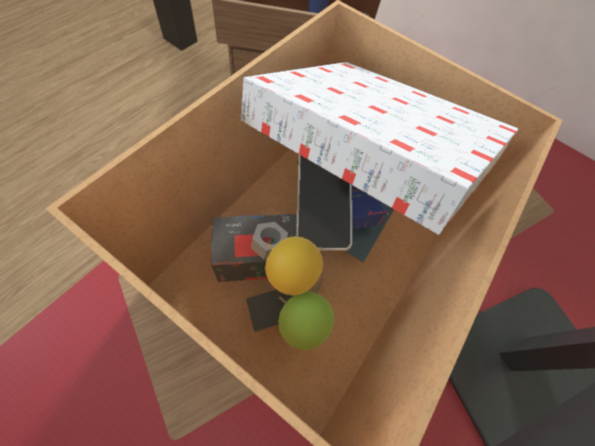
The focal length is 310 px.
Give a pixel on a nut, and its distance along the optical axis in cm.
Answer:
(267, 232), 38.9 cm

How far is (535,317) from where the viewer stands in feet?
1.513

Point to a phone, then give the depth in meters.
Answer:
(323,207), 0.399 meters

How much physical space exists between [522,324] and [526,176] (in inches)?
10.22

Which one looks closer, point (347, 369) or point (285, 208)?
point (347, 369)

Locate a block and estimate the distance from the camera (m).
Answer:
[266,308], 0.361 m

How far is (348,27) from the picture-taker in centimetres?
41.1

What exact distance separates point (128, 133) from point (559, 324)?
1810 millimetres

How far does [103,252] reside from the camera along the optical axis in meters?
0.223

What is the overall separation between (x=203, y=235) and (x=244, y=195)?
0.301ft

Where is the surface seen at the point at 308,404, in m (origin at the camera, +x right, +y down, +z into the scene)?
(0.013, 0.223, 0.384)

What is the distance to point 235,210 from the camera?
49.3cm

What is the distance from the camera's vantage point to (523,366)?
15.71 inches

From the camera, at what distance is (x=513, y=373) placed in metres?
0.422

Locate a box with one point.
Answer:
(379, 136)

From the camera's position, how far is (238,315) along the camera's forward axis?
0.422m

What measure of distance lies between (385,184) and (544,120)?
242 mm

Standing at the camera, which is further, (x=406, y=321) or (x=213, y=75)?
(x=213, y=75)

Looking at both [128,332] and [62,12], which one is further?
[62,12]

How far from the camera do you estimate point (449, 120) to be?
31.1 cm

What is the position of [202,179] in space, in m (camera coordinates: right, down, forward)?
(-0.115, -0.052, 0.379)
